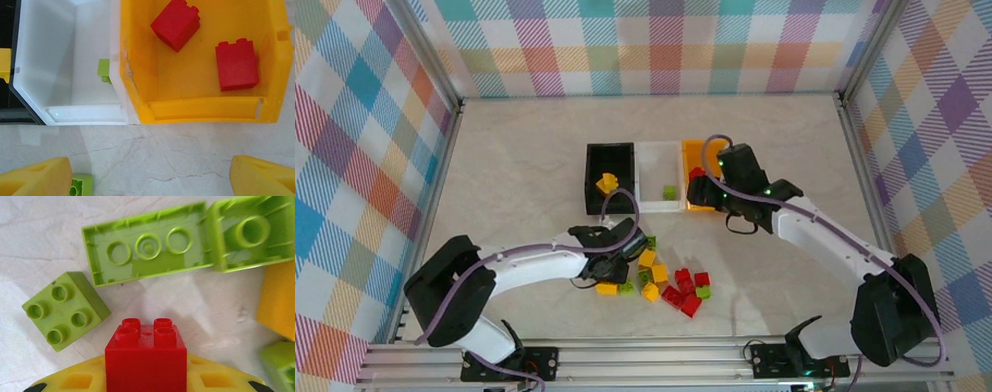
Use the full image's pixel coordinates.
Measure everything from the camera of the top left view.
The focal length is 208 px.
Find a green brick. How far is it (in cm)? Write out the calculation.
Position in the image: (104, 70)
Edge pixels: (103, 58), (104, 82)
Apparent size = √((104 − 103)² + (82 − 58)²) = 24 px
Physical size ≈ 2.6 cm
Distance from the camera = focal length × physical size ÷ apparent size = 208 × 2.6 ÷ 24 = 22.5 cm
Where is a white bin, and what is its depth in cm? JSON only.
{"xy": [54, 20], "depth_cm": 25.5}
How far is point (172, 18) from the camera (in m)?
0.21
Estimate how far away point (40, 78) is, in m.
0.23
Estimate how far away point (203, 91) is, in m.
0.22
